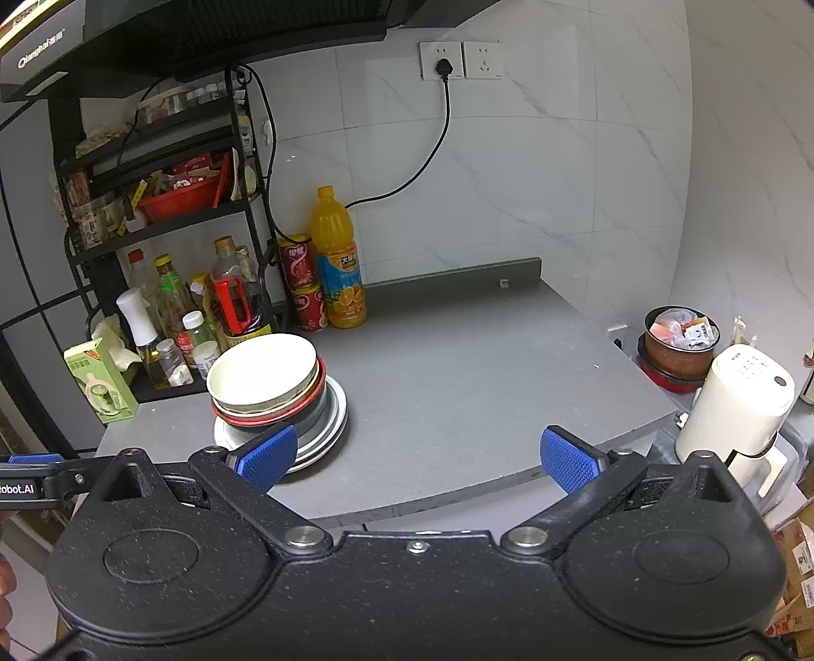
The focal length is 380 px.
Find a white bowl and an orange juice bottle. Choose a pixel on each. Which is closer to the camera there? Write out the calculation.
White bowl: pixel (267, 370), depth ≈ 48.3 cm
Orange juice bottle: pixel (331, 228), depth ≈ 64.9 cm
Compare the depths: 48.3 < 64.9
Closer: white bowl
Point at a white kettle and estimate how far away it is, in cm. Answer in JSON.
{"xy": [736, 430], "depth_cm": 50.0}
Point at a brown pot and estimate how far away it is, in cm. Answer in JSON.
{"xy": [685, 363], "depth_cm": 78.6}
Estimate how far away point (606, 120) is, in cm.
72.1
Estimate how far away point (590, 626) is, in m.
0.035
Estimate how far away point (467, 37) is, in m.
0.574
